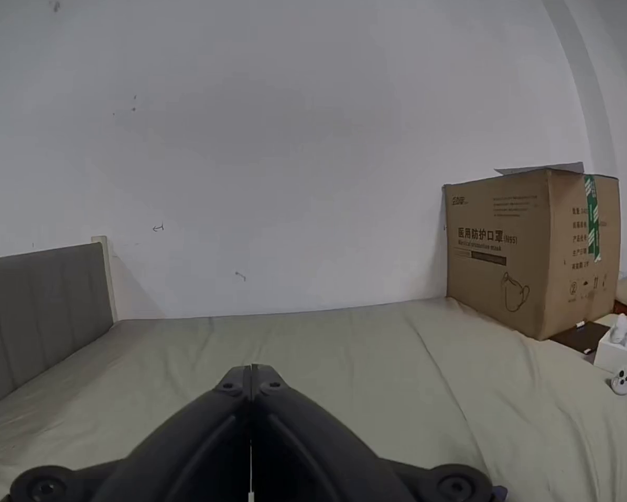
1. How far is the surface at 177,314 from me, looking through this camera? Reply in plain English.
The surface at 177,314 lies at roughly 114.6 centimeters from the camera.
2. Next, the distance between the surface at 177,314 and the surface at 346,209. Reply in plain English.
In the real scene, the surface at 177,314 and the surface at 346,209 are separated by 83.2 centimeters, point to point.
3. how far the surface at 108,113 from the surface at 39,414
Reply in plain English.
The surface at 39,414 lies at a distance from the surface at 108,113 of about 122.1 centimeters.
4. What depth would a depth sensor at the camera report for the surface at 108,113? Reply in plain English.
Along the camera's viewing axis, the surface at 108,113 is 100.9 centimeters out.
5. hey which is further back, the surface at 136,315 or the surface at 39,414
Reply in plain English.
Depth comparison of the surface at 136,315 and the surface at 39,414: the farther is the surface at 136,315.
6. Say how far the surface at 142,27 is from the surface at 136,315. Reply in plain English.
The surface at 136,315 lies at a distance from the surface at 142,27 of about 138.1 centimeters.
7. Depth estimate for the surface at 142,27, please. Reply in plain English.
The surface at 142,27 appears at a camera distance of 98.8 centimeters.
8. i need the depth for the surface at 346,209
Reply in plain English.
Measured from the camera, the surface at 346,209 is 121.7 centimeters away.
